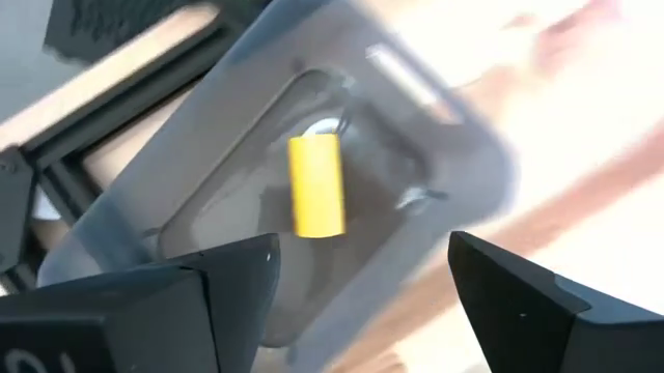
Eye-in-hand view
Where along the depth axis is the spot at 453,112, counting from the camera?
[1] 0.050 m
[2] 0.509 m
[3] 0.234 m
[4] 0.108 m
3
So how far away from us is the spot at 131,318 in this picture?
[1] 0.041 m
[2] 0.086 m
1
What is the distance between the camera and the spot at 478,242?
[1] 0.027 m
[2] 0.063 m
[3] 0.041 m
[4] 0.096 m
4
Give me the range from the camera to the spot at 180,228.
[1] 0.231 m
[2] 0.150 m
1
Camera distance of the spot at 139,83?
[1] 0.125 m
[2] 0.043 m
[3] 0.073 m
[4] 0.212 m
4
How much distance separates the camera from the spot at 216,239?
[1] 0.232 m
[2] 0.107 m
[3] 0.023 m
[4] 0.049 m
1
Taking depth into account, what's the distance between the spot at 193,170 and the spot at 180,228?
[1] 0.018 m
[2] 0.041 m
[3] 0.027 m
[4] 0.011 m
2
What is the distance between the spot at 478,242 and the spot at 453,112, measured point to point?
[1] 0.075 m
[2] 0.161 m
[3] 0.342 m
2
